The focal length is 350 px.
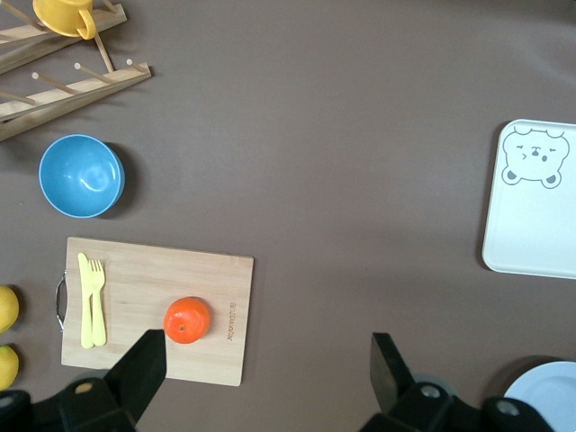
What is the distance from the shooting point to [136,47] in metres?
0.595

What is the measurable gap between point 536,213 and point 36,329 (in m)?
0.928

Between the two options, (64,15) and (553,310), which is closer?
(64,15)

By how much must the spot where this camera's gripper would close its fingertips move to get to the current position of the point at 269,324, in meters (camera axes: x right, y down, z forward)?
(-0.028, 0.128, 0.469)

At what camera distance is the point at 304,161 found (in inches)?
24.00

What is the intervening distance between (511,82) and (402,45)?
0.656ft

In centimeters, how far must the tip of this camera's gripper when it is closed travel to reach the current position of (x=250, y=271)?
45.4

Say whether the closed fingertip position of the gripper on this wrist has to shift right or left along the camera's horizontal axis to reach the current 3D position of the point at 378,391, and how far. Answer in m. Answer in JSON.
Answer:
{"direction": "right", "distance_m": 0.045}

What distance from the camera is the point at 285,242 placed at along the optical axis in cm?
62.1

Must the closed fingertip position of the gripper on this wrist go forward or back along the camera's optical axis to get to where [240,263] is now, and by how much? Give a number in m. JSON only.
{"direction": "forward", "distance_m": 0.447}

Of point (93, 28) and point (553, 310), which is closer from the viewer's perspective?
point (93, 28)

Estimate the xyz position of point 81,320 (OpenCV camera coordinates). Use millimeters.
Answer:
(-376, 181, 621)

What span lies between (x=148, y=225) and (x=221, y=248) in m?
0.136

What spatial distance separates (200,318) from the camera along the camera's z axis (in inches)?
22.62

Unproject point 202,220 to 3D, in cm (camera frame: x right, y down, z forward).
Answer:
(-15.7, 0.0, 61.8)

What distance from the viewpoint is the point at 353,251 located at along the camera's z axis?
0.622 meters

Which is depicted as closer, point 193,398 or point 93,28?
point 93,28

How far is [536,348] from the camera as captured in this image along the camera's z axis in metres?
0.635

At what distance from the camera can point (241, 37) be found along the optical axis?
59.2 centimetres

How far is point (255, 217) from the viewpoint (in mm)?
618

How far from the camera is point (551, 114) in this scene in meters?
0.602

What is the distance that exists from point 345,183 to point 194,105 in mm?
294

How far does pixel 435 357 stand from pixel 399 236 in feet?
0.776

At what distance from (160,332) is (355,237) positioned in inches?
19.84

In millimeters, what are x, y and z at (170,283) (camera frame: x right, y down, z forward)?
(-213, 113, 616)
